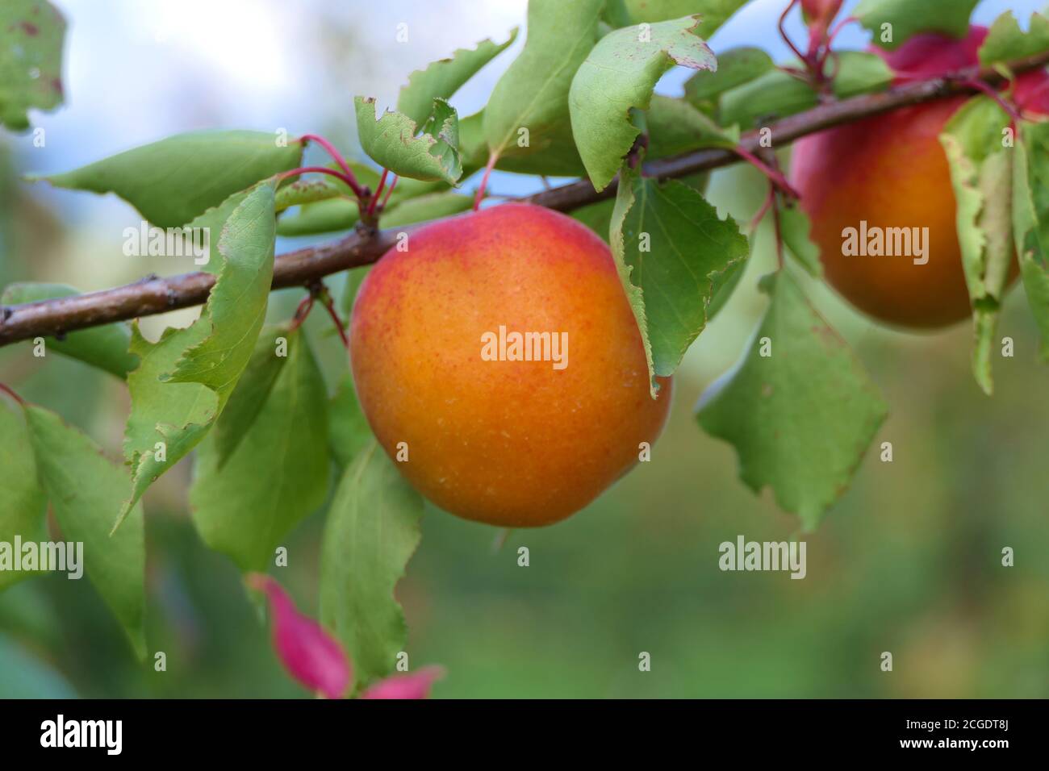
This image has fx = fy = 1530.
[INFO] depth at the serrated leaf at (202, 349): 21.0 cm
[INFO] depth at the apricot at (503, 364): 23.0 cm
[INFO] range to the red stem at (328, 173): 24.4 cm
[INFO] line length the apricot at (503, 364) to the pink leaf at (304, 643): 6.3 cm
[INFO] Euclidean the spot at (829, 442)–the red stem at (328, 173): 9.9 cm
[INFO] 3D dist the spot at (804, 114) to the serrated leaf at (202, 349): 12.3 cm
